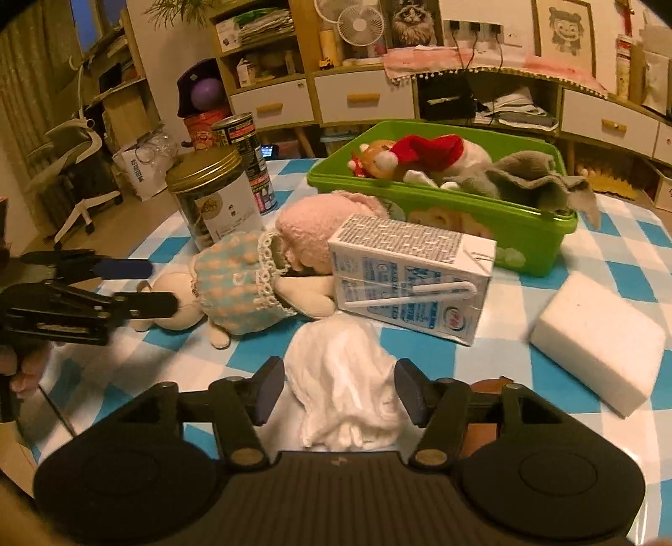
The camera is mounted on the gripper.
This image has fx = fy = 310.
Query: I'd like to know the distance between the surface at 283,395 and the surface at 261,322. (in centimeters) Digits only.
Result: 5.8
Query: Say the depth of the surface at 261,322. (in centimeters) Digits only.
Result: 23.0
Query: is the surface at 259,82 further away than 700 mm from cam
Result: Yes.
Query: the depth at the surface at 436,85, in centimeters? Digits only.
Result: 88.9
